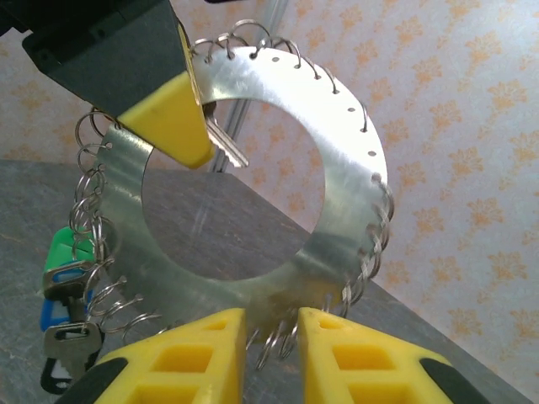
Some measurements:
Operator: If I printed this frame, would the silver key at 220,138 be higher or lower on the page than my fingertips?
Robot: Higher
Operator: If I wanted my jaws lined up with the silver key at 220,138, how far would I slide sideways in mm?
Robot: Left 27 mm
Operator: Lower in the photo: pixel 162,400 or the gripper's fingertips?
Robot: Pixel 162,400
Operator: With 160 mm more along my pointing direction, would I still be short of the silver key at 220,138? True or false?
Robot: False
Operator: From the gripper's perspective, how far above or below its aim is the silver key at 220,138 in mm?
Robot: Up 28 mm
